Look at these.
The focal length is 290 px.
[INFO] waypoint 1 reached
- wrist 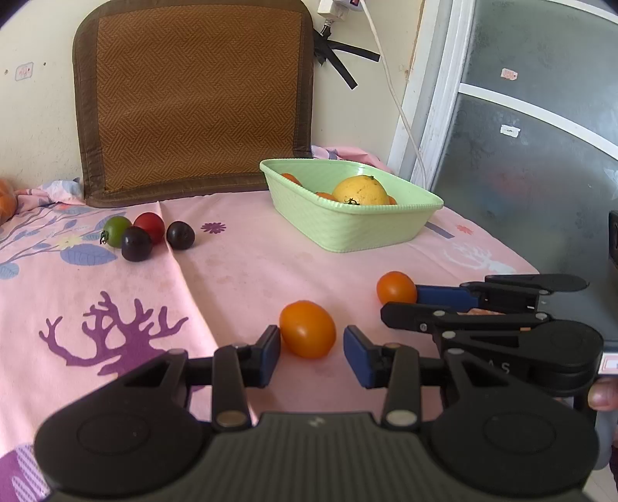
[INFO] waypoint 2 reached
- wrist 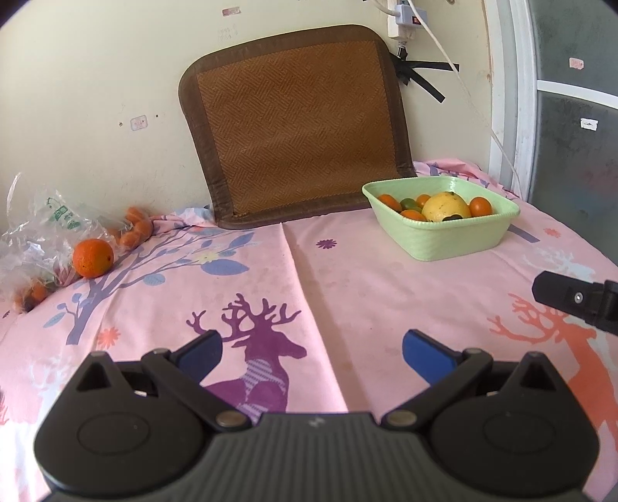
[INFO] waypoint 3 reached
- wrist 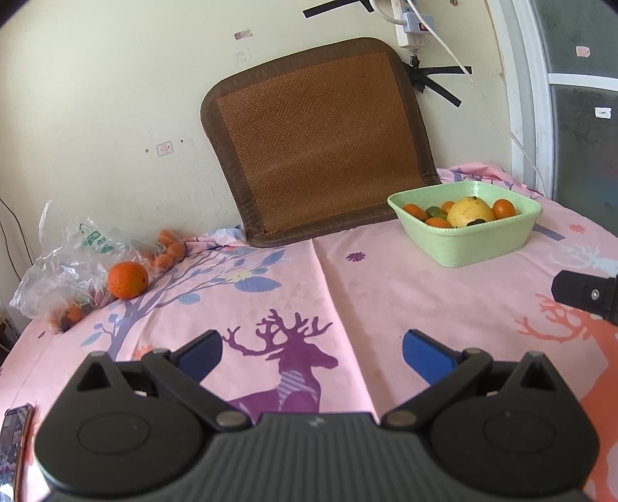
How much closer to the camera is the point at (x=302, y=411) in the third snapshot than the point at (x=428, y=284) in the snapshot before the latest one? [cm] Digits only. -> 8.6
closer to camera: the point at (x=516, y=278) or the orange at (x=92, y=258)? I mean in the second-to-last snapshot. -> point at (x=516, y=278)
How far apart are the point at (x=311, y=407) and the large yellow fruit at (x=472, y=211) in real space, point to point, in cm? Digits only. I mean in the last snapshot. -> 26.5
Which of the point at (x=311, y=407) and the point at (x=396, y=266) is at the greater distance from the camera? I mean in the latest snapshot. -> point at (x=396, y=266)
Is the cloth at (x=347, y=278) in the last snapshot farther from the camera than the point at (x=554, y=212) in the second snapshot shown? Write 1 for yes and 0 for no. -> 0
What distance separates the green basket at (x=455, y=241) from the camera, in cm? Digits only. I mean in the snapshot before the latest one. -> 28.4
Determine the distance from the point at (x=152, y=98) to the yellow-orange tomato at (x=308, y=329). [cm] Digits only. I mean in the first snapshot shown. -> 39.4
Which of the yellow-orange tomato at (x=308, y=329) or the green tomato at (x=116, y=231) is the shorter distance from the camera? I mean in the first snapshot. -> yellow-orange tomato
